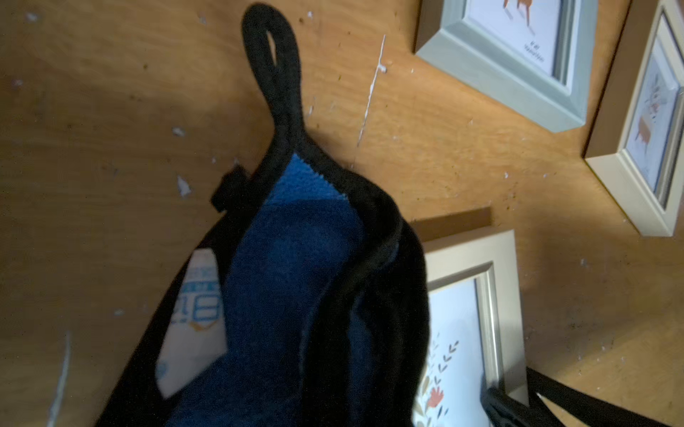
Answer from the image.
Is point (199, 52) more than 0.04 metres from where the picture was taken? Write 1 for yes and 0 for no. 1
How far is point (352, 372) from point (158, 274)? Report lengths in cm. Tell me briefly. The 3D distance between point (352, 372) and point (158, 274) comes to 8.4 centimetres.
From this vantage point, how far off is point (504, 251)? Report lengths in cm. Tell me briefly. The z-distance from the camera to point (504, 251) is 15.5 centimetres.
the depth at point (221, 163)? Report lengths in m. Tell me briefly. The distance from the camera to point (221, 163) is 0.104 metres.
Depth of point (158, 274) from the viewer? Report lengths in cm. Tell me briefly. From the lens, point (158, 274) is about 9.6 centimetres away.
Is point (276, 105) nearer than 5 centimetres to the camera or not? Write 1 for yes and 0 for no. 0
